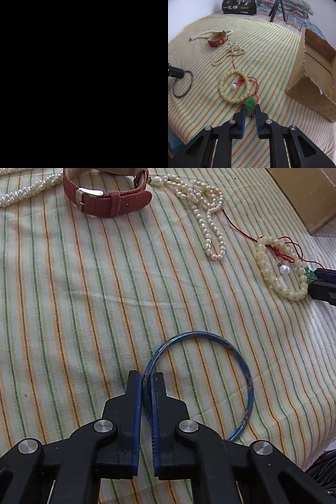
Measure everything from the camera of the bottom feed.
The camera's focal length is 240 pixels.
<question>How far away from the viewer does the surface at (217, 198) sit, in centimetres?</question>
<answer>Its depth is about 18.1 cm.</answer>
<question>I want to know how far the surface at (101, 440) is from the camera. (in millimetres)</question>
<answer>Approximately 69 mm.</answer>
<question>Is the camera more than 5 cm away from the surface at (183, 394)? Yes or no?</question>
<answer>Yes.</answer>
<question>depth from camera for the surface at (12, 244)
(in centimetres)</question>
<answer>Roughly 11.5 cm from the viewpoint.</answer>
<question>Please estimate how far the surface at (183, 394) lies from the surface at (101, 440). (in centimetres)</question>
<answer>Roughly 6.7 cm in a straight line.</answer>
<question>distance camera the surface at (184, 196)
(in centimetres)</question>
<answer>I'd say 16.3 cm.</answer>
